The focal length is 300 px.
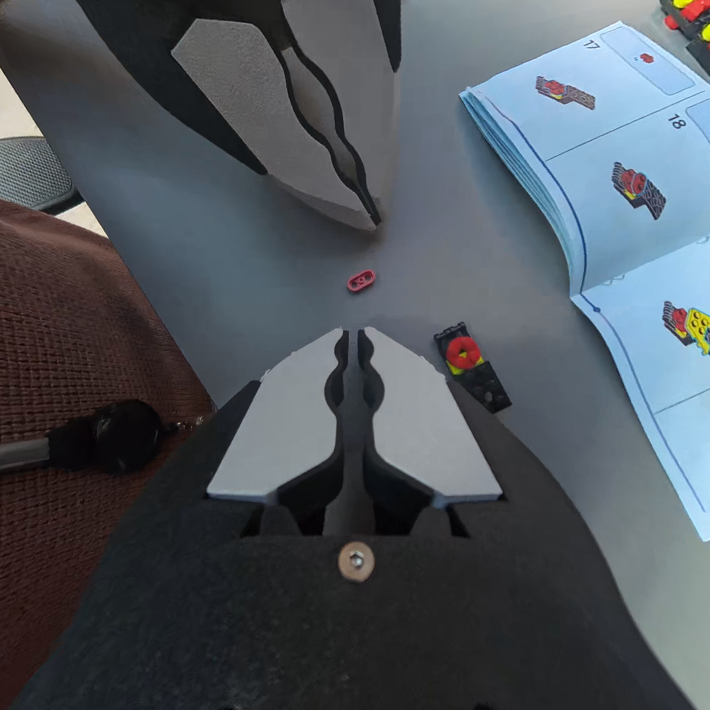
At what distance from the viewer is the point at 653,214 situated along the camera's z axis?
0.14 meters

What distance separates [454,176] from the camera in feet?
0.54

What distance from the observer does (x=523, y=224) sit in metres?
0.16

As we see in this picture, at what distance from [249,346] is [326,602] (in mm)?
132

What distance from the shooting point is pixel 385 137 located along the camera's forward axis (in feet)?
0.38

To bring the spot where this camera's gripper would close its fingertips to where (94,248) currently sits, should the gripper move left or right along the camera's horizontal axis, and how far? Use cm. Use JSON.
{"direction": "left", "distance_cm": 16.8}

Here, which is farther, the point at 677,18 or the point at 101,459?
the point at 677,18

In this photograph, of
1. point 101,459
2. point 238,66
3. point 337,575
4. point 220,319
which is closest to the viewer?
point 337,575

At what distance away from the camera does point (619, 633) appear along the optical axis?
0.04 metres

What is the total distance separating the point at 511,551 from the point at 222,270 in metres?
0.17

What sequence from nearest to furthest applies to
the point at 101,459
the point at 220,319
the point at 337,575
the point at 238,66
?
the point at 337,575
the point at 238,66
the point at 101,459
the point at 220,319

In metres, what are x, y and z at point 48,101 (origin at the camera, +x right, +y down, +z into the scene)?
(-0.179, -0.148, 0.174)

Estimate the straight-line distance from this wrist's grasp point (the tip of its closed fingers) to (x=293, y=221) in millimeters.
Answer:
75

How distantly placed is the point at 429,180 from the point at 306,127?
0.261ft

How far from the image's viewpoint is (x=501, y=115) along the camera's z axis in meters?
0.15

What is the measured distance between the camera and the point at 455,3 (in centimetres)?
17.3

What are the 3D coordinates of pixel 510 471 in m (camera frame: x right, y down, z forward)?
(0.036, 0.027, 0.068)

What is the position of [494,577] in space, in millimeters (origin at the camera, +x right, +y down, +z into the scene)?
(22, 35, 48)

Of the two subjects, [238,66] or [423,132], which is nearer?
[238,66]

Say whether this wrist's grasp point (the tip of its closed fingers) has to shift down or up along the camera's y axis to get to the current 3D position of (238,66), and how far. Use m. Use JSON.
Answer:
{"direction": "up", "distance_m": 0.083}

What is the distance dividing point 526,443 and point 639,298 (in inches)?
3.68

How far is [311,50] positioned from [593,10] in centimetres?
19.4

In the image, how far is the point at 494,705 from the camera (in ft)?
0.12

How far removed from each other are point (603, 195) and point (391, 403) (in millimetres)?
150

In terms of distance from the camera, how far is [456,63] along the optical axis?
170 millimetres

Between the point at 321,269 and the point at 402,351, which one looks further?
the point at 321,269

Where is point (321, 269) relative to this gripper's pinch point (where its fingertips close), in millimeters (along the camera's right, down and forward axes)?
(-17, -36, 18)
